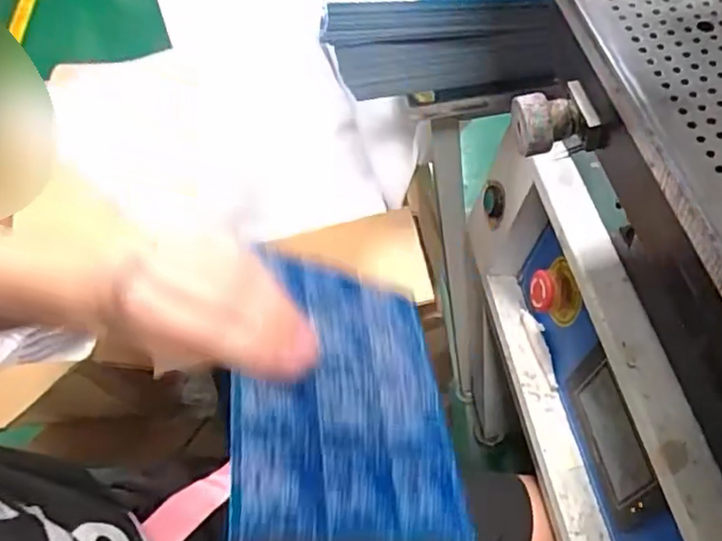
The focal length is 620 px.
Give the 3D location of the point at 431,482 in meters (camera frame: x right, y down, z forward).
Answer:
(0.042, 0.121, 0.347)

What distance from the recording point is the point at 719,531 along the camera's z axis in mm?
333

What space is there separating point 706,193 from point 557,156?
11.83 inches

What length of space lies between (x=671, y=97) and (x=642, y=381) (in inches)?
7.86

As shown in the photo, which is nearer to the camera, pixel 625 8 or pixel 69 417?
pixel 625 8

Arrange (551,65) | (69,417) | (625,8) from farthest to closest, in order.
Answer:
(69,417) > (551,65) > (625,8)

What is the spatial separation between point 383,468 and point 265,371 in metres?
0.08

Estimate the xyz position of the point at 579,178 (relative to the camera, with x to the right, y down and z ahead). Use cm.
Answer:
(19.5, -8.2, 52.4)

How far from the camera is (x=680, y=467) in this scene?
1.168 feet

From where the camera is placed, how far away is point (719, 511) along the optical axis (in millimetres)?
340

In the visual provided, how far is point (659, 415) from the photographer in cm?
37.9

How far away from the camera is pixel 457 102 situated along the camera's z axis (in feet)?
1.94

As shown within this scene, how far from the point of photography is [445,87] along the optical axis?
0.59 m

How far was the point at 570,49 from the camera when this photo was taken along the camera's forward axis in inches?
21.33

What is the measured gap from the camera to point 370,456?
343 millimetres

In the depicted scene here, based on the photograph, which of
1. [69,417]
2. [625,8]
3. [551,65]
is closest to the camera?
[625,8]

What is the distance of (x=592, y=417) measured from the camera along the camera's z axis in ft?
1.62

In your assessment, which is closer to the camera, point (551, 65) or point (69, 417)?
point (551, 65)

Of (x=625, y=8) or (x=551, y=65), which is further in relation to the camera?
(x=551, y=65)

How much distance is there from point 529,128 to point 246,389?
20.9 cm

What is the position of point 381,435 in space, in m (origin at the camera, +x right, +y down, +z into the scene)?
(0.014, 0.095, 0.355)

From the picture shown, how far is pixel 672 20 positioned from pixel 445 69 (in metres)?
0.27
